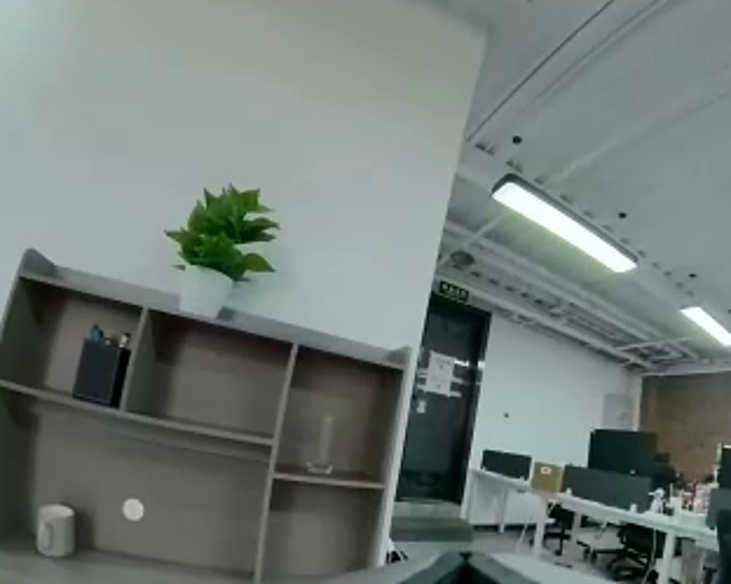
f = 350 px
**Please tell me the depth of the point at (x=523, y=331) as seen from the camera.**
I'd say 4.20 m.

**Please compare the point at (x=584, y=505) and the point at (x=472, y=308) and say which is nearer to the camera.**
It looks like the point at (x=584, y=505) is nearer.

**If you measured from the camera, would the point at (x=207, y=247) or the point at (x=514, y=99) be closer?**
It looks like the point at (x=207, y=247) is nearer.

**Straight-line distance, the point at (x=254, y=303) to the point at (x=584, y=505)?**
Best guess: 2.55 m.

